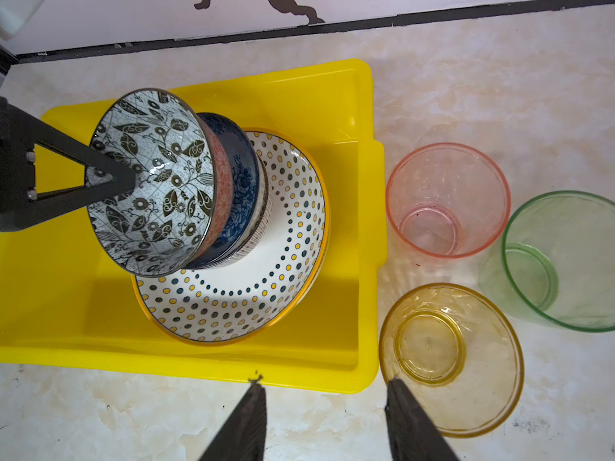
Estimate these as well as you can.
Operator: Of the yellow plastic bin near (58, 312) and the dotted plate near (213, 305), which would the gripper's fingertips have to travel a shorter distance to reach?
Robot: the dotted plate
Operator: To reach the blue floral bowl near (246, 170), does the yellow plastic bin near (58, 312) need to go left or right, judging by the image?
Robot: right
Operator: To be at the blue floral bowl near (246, 170), must the yellow plastic bin near (58, 312) go farther from the camera or closer to it?
Robot: closer
Operator: Up or down in the image: which way must the dotted plate near (213, 305) move to reach the blue floral bowl near (246, 170)?
Robot: up
